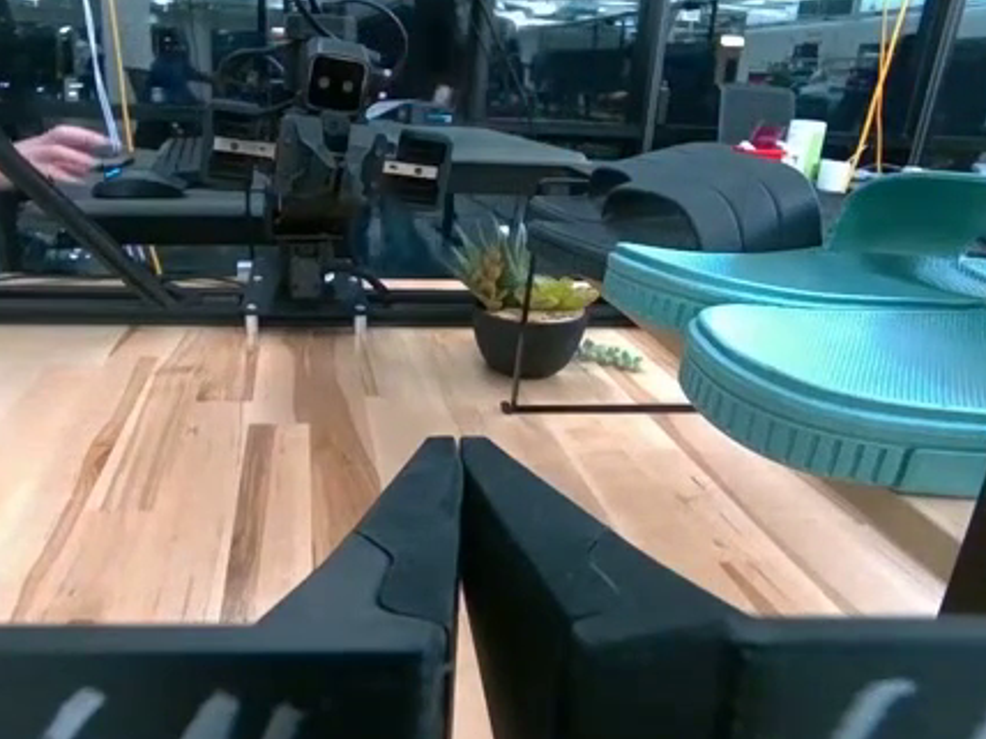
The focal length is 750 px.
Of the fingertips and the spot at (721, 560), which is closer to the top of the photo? The fingertips are nearer the top of the photo than the spot at (721, 560).
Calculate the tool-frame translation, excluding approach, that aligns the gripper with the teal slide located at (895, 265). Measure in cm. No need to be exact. You'd move 20 cm right and 3 cm down.
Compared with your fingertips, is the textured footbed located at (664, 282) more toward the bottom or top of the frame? The textured footbed located at (664, 282) is nearer the top of the frame than the fingertips.
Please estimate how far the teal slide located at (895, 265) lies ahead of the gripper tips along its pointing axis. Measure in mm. 217 mm in the pointing direction.
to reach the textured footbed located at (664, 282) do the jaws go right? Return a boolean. True
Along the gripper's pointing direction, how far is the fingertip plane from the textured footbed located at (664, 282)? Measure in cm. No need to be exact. 16 cm ahead.
